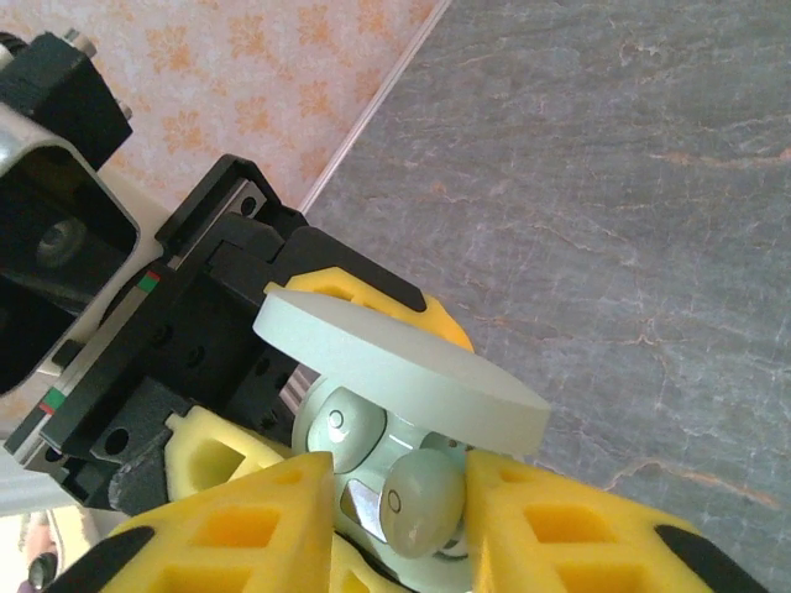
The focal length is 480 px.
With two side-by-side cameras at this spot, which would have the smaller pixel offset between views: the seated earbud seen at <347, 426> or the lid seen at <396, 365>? the seated earbud
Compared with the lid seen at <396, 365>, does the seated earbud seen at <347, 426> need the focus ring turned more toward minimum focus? no
